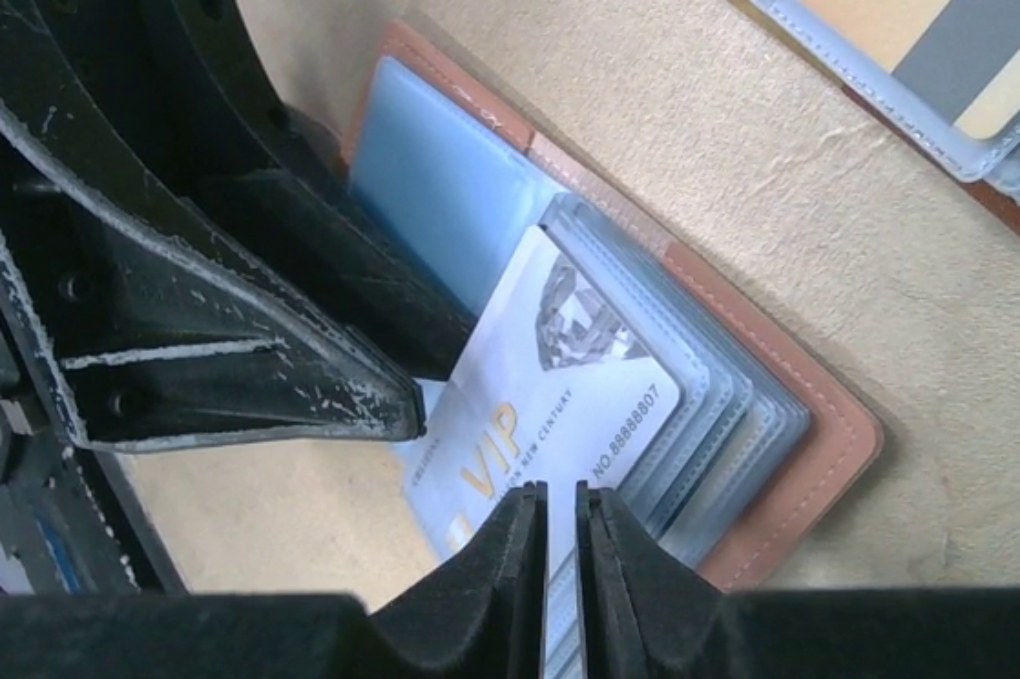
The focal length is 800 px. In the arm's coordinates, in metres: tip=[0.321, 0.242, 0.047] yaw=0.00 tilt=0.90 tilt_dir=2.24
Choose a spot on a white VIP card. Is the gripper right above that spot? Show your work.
White VIP card: at (561, 395)
Where the gripper would land: (609, 449)
Offset right in the picture ≈ -0.013 m
Offset up in the picture ≈ 0.009 m
Picture right, in the arm's axes = (cos(yaw), sin(yaw)) = (cos(0.00), sin(0.00)) = (1.000, 0.000)
Picture up, in the arm's axes = (-sin(yaw), cos(yaw)) = (0.000, 1.000)
Move = offset right × picture right + offset up × picture up = -0.013 × (1.000, 0.000) + 0.009 × (0.000, 1.000) = (-0.013, 0.009) m
Goal = tip + move = (0.321, 0.242) + (-0.013, 0.009) = (0.308, 0.251) m
Distance to move = √((-0.013)² + 0.009²) = 0.016 m
Lined up (within 0.02 m)? 0.016 < 0.02, so yes
